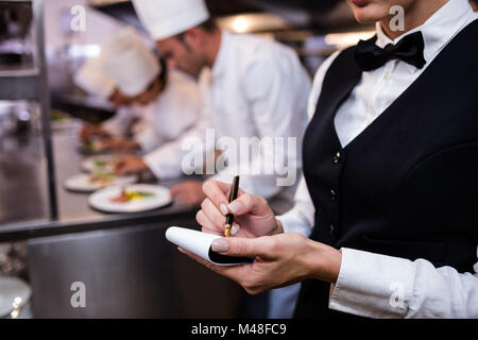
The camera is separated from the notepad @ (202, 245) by 3 feet.
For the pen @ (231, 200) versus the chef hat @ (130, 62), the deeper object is the chef hat.
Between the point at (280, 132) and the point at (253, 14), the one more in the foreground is the point at (280, 132).
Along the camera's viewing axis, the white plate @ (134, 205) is 6 feet out.
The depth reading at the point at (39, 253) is 5 feet.
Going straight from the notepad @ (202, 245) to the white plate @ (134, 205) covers 3 feet.
